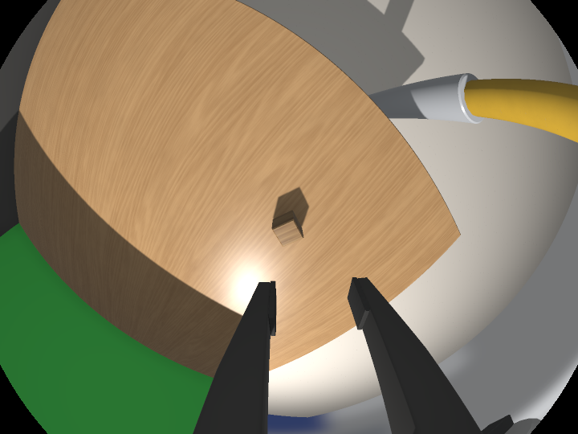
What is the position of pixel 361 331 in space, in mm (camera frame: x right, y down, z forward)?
(612, 963, 1436)

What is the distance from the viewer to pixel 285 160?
261 mm

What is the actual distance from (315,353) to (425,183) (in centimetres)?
183.8

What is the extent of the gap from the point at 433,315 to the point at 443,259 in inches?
31.26

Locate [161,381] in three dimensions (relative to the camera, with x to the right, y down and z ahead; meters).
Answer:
(-0.451, 0.582, 0.443)

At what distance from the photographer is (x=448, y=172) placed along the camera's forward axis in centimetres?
87.2

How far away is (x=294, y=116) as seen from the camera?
9.31 inches

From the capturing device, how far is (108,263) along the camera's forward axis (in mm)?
334

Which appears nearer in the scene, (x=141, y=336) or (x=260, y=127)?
(x=260, y=127)

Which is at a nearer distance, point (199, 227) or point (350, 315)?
point (199, 227)

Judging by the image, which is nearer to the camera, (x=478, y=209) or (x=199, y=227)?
(x=199, y=227)

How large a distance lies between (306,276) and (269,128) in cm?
24.9

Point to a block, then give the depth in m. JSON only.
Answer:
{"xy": [287, 228], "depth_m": 0.268}

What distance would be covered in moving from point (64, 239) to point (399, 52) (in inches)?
56.76

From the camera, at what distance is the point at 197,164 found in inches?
10.14

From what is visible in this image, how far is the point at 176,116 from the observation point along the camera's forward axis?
0.226m

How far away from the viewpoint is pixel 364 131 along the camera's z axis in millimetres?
245

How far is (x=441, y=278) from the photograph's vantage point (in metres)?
1.231
